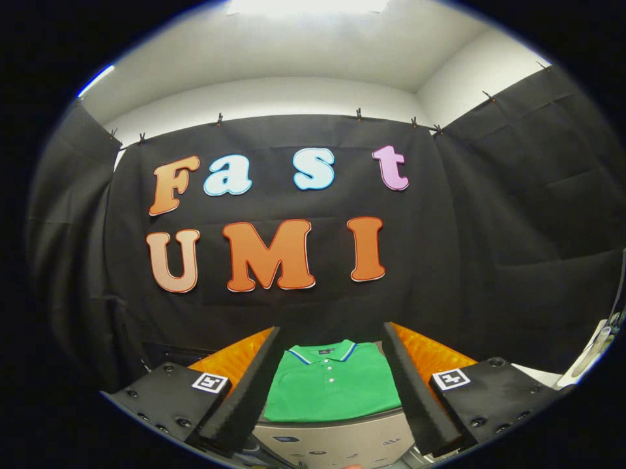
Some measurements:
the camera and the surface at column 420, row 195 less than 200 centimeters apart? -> Yes.
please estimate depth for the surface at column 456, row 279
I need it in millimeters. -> 944 millimeters.
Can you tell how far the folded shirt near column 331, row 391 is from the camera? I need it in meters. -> 0.298 meters.
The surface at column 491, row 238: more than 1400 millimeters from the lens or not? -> No.
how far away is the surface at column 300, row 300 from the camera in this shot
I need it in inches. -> 35.6 inches.
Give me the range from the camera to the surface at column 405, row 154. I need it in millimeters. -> 1076 millimeters.
